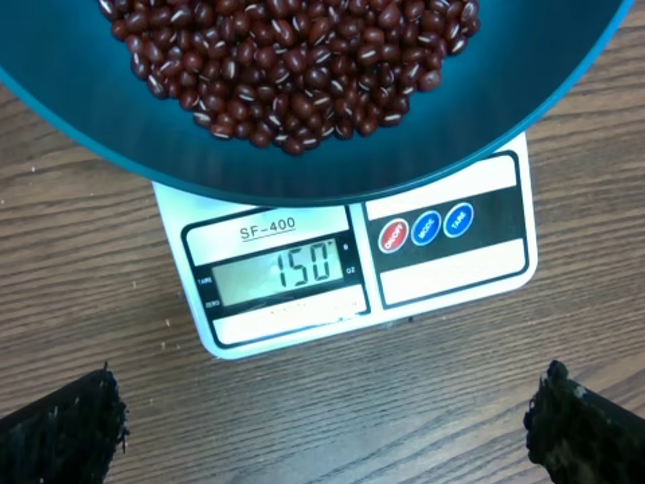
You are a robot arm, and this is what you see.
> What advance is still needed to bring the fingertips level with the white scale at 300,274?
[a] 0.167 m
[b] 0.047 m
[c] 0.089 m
c
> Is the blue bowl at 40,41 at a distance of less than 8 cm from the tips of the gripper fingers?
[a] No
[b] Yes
a
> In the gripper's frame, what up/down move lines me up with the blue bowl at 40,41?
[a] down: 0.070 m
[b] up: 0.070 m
b
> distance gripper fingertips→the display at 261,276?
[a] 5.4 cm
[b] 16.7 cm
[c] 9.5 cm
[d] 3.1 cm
c
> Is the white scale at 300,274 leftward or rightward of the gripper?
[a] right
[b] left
b
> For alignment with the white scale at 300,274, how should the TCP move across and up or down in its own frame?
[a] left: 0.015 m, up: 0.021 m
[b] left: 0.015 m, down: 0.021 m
b
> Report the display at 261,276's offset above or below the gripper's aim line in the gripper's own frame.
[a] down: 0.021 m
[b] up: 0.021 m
a
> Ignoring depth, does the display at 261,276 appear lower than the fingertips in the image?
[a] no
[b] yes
a
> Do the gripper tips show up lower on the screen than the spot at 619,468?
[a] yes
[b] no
b
